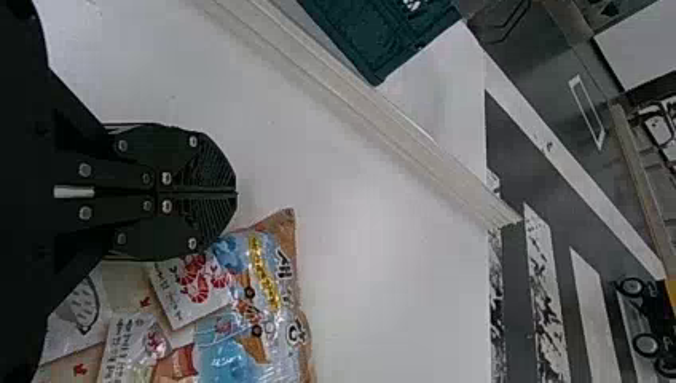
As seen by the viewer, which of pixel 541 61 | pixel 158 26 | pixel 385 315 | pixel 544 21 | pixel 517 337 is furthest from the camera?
pixel 544 21

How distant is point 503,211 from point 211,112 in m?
0.37

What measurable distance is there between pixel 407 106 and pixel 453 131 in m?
0.10

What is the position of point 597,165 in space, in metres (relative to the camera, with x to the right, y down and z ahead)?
(3.289, -0.323, 4.452)

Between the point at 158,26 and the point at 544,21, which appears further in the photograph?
the point at 544,21

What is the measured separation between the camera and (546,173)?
3.05 meters

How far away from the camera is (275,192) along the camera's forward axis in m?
0.28

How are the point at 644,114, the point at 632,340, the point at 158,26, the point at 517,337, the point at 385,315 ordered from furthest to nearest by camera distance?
1. the point at 644,114
2. the point at 632,340
3. the point at 517,337
4. the point at 385,315
5. the point at 158,26

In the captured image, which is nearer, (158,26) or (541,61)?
(158,26)

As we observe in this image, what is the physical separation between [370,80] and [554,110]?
4.37 m

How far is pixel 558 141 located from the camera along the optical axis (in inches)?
144.61

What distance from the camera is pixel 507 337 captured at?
1.80m

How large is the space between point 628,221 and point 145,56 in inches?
232.32

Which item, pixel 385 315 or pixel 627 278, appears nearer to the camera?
pixel 385 315

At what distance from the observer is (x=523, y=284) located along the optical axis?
2.10 m

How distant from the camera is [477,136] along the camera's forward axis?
0.56m

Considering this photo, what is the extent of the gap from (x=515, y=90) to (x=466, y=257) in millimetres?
3397

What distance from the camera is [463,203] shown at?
0.45m

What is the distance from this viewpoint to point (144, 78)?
23.9 centimetres

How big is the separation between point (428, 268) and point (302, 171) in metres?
0.17

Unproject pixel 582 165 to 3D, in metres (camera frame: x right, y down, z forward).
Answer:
(2.768, -0.288, 3.975)

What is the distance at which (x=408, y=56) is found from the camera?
37.1cm

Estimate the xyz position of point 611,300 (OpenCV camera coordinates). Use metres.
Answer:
(2.379, 0.984, 3.046)
